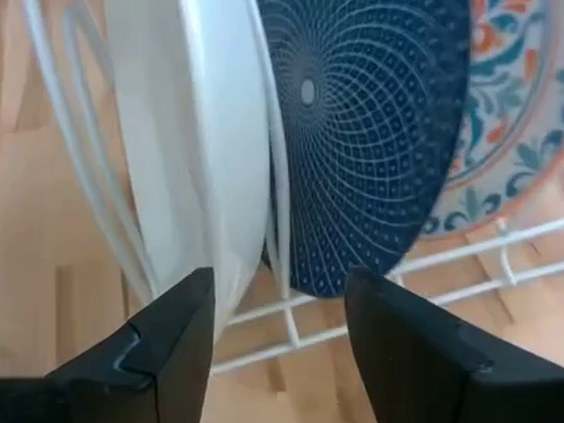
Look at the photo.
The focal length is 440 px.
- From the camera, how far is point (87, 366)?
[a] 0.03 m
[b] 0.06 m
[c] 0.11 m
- b
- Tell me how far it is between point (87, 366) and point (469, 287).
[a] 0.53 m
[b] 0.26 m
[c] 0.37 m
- b
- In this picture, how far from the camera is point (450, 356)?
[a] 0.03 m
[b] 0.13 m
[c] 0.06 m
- c
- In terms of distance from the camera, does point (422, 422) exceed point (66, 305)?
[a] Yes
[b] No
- b
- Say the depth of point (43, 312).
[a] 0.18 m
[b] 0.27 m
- b
